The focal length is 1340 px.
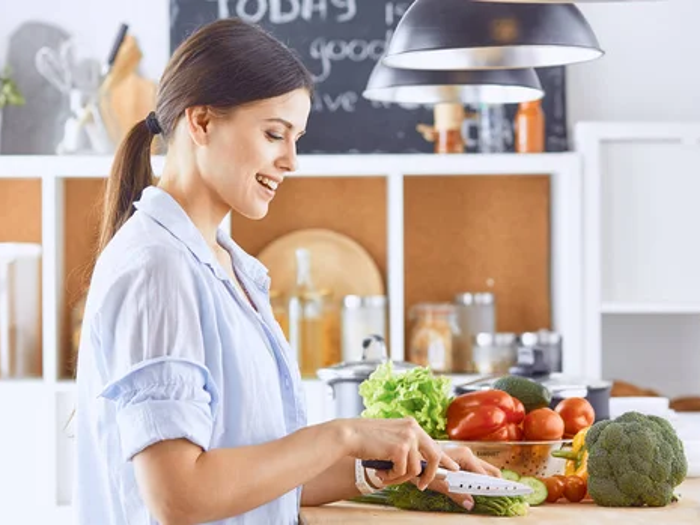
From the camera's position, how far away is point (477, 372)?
14.3ft

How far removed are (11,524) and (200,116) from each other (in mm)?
2699

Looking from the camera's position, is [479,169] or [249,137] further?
[479,169]

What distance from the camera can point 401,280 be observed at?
4.32 metres

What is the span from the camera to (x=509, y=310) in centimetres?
466

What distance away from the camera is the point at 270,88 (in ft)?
6.07

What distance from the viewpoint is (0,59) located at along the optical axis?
457 centimetres

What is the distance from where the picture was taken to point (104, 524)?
1836 mm

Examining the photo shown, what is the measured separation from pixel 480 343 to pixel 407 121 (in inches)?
30.9

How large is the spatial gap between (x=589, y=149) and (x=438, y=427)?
2.05 meters

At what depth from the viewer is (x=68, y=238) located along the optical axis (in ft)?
15.0

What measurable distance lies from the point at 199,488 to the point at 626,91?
3296 millimetres

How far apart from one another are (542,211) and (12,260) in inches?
70.5

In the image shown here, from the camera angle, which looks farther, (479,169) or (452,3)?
(479,169)

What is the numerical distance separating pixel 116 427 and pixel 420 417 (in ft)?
2.37

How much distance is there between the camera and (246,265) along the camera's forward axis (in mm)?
2099

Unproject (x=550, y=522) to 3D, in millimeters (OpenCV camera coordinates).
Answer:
(308, 400, 2055)

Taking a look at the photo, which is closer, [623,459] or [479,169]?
[623,459]

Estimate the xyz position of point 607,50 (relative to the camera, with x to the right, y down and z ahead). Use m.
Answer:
(0.89, -0.73, 4.61)

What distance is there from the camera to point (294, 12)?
451 cm

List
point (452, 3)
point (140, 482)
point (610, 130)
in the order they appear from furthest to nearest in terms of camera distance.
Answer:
1. point (610, 130)
2. point (452, 3)
3. point (140, 482)

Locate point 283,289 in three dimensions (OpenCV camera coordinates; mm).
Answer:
(-222, 91, 4507)

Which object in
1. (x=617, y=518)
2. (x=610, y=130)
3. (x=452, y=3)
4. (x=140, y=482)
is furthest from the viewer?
(x=610, y=130)
